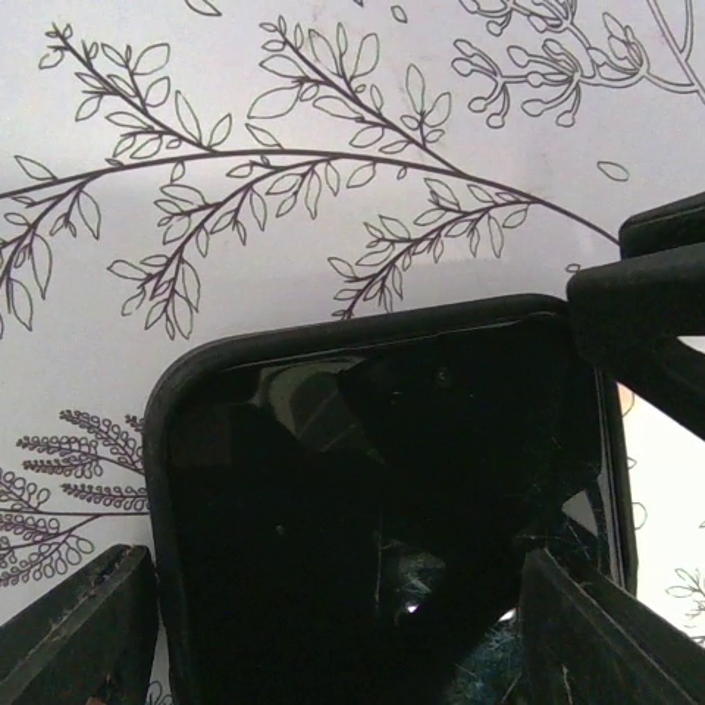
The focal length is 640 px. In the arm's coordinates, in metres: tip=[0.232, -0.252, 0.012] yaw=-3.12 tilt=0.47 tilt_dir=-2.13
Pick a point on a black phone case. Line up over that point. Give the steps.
Black phone case: at (401, 326)
Spot straight below the gripper: (340, 580)
Gap right in the picture ≈ 0.009 m
Gap up in the picture ≈ 0.038 m
Picture right, in the arm's axes = (cos(yaw), sin(yaw)) = (cos(-3.12), sin(-3.12)) = (-1.000, -0.022)
Picture up, in the arm's axes = (-sin(yaw), cos(yaw)) = (0.022, -1.000)
Move = gap right · picture right + gap up · picture up = 0.009 · (-1.000, -0.022) + 0.038 · (0.022, -1.000) = (-0.008, -0.038) m
Target = tip + move = (0.232, -0.252) + (-0.008, -0.038) = (0.224, -0.290) m
Length of the move = √((-0.008)² + (-0.038)²) = 0.039 m
Lined up before the move (within 0.02 m)? 0.039 ≥ 0.02, so no
